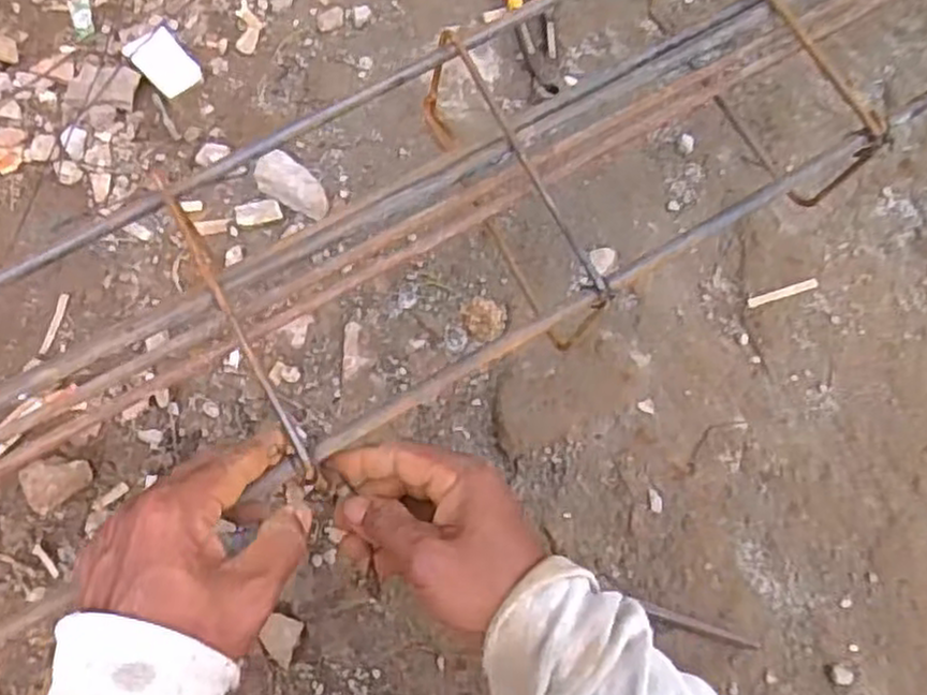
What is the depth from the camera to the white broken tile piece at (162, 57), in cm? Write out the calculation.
Edge pixels: (141, 36), (187, 91)
Real size parallel to the image plane ≈ 6.6 cm
Size in the image = √((187 − 141)² + (91 − 36)²) = 72 px
Focal length ≈ 790 px
Distance = focal length × real size / size in the image = 790 × 6.6 / 72 = 72.4 cm
